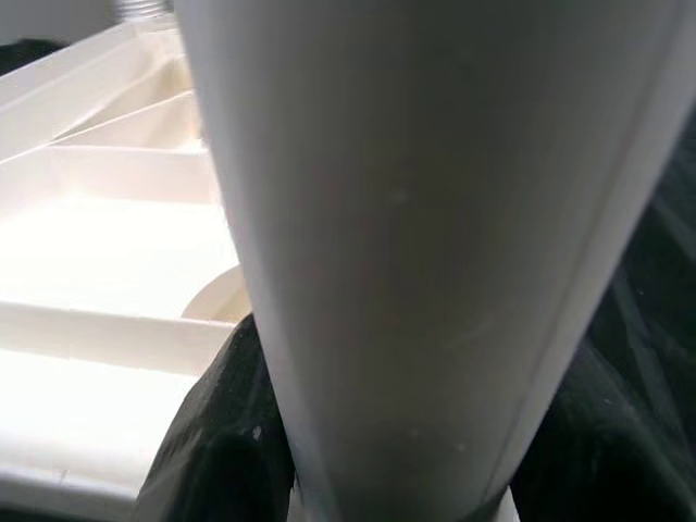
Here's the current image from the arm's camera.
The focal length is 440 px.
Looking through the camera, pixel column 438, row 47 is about 4 cm away.
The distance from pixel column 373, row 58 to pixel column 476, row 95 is 1 cm.
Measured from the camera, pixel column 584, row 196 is 4 cm away.
